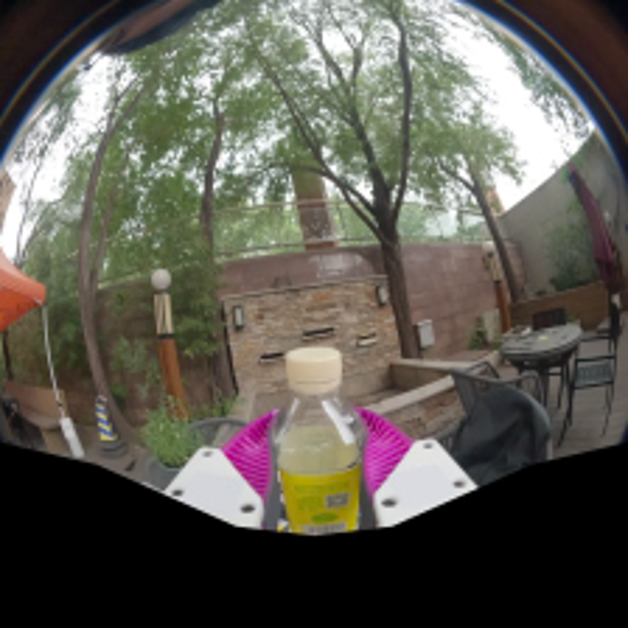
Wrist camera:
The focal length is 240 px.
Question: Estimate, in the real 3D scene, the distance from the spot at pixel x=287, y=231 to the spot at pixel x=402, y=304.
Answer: The spot at pixel x=287, y=231 and the spot at pixel x=402, y=304 are 1.97 m apart.

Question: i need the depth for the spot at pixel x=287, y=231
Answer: Measured from the camera, the spot at pixel x=287, y=231 is 3.23 m away.

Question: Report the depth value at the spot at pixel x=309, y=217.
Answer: In camera coordinates, the spot at pixel x=309, y=217 has a depth of 3.37 m.

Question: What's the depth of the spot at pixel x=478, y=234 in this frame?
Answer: The camera depth at the spot at pixel x=478, y=234 is 3.94 m.

